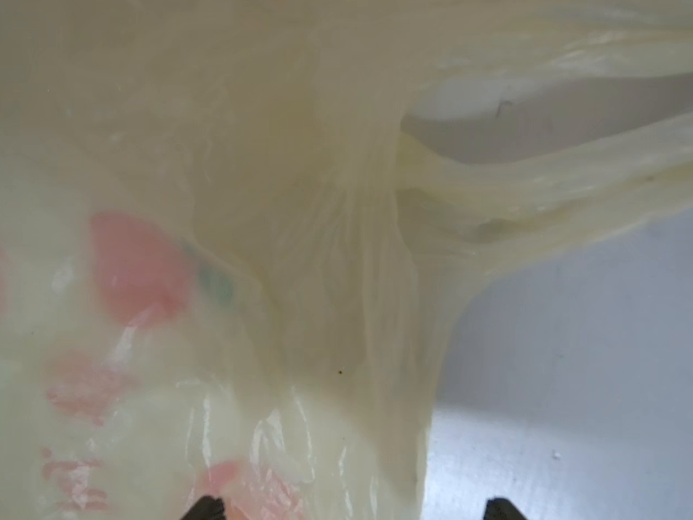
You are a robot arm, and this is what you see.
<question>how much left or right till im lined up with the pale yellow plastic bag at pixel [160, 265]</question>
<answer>70mm left, approximately.</answer>
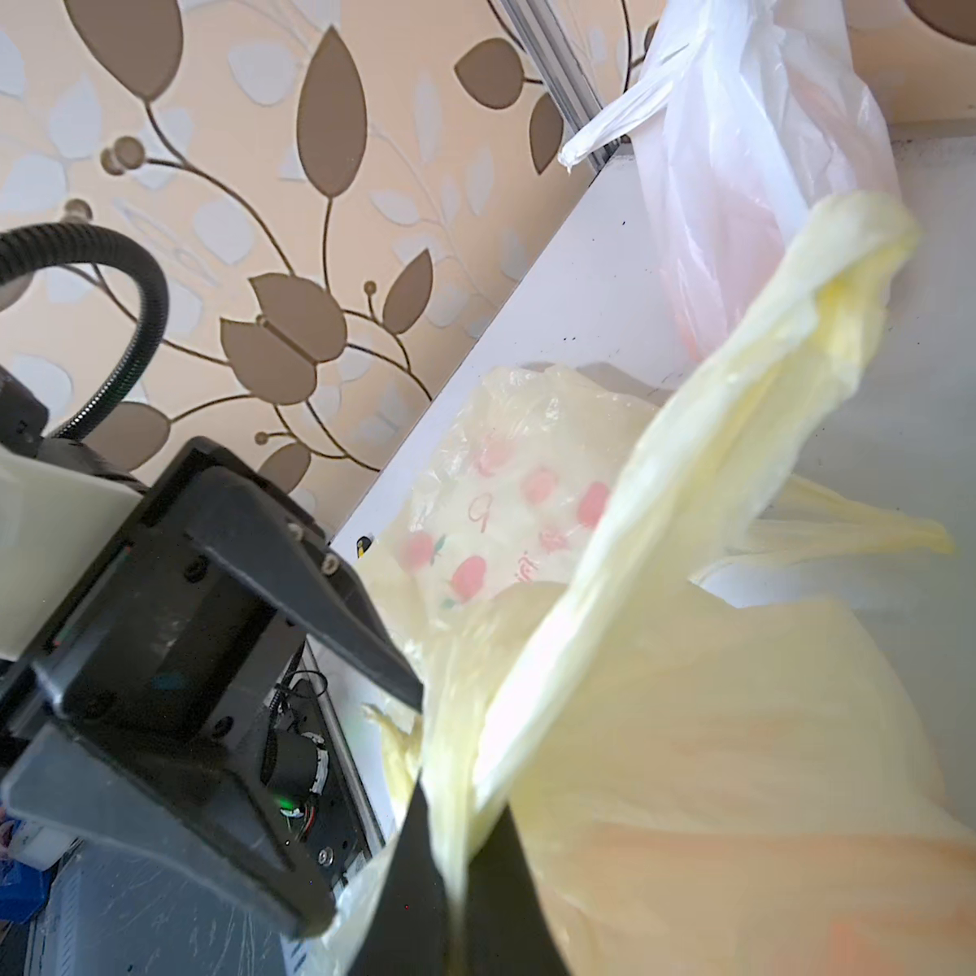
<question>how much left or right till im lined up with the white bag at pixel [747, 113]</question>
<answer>173mm right, approximately.</answer>
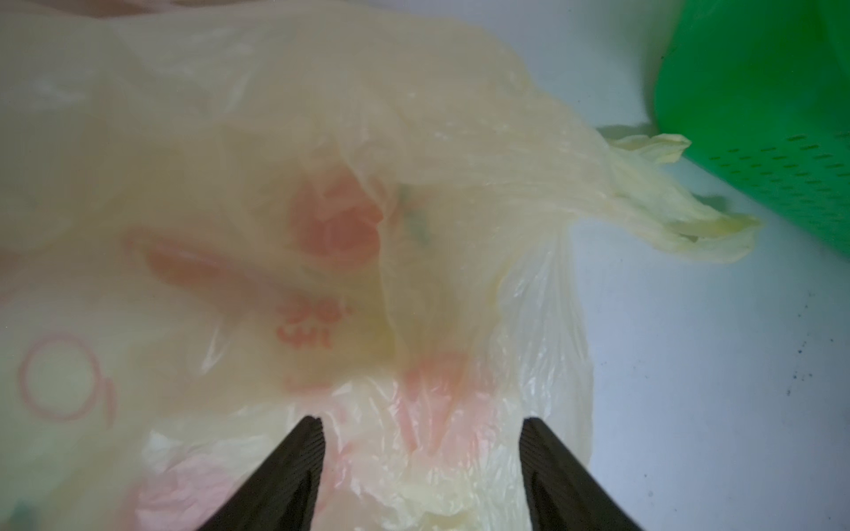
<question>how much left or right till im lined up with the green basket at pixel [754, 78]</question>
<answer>135mm right, approximately.</answer>
